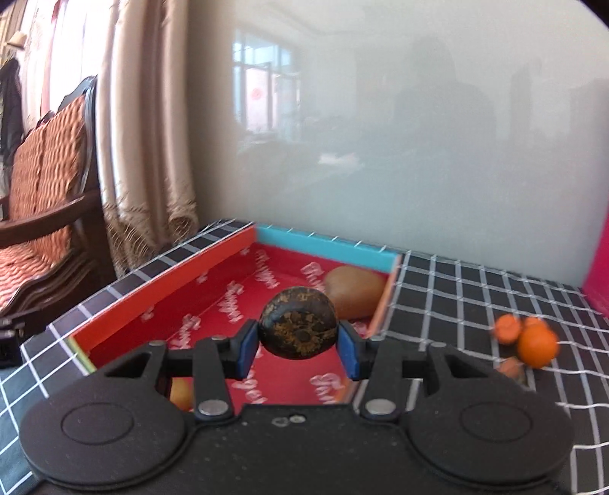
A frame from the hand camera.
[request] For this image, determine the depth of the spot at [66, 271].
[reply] 53.0 centimeters
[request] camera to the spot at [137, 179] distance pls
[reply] 47.4 centimeters
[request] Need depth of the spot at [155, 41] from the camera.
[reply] 38.5 centimeters
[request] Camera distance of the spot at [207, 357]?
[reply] 7.9 centimeters
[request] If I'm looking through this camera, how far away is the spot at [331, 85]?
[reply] 40.1 centimeters
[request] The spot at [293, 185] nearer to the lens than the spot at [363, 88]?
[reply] no
